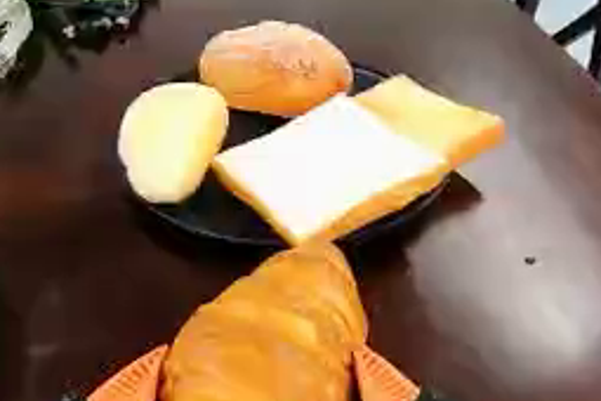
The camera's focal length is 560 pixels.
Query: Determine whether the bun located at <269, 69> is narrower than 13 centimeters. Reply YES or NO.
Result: YES
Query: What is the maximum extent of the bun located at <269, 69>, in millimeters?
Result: 120
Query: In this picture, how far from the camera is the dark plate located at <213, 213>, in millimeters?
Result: 374
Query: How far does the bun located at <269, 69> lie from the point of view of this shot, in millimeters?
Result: 413
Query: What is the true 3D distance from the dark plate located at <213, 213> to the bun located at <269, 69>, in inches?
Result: 4.8
